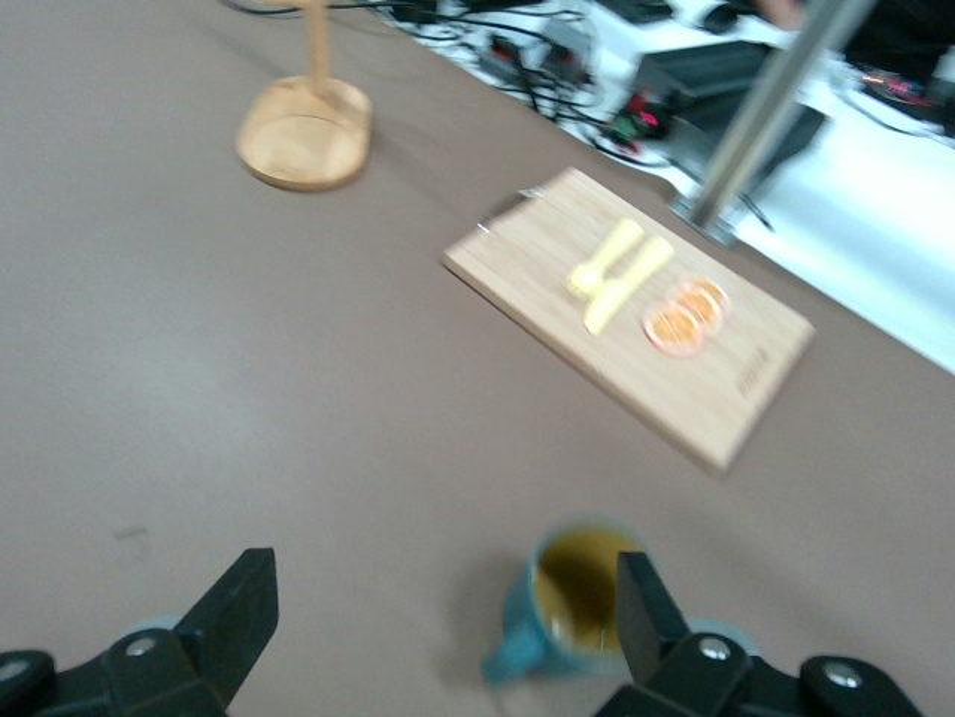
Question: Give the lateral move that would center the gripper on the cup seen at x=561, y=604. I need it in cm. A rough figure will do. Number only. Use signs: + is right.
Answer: 7

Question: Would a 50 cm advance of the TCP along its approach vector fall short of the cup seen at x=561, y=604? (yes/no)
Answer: no

